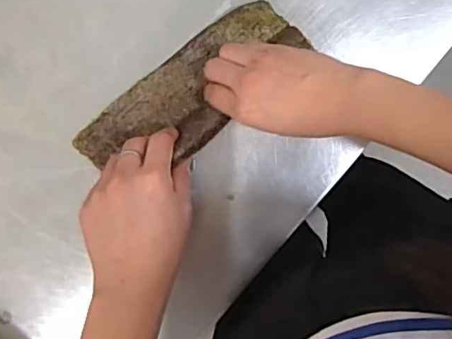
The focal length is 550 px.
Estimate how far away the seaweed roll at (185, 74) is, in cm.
46.1
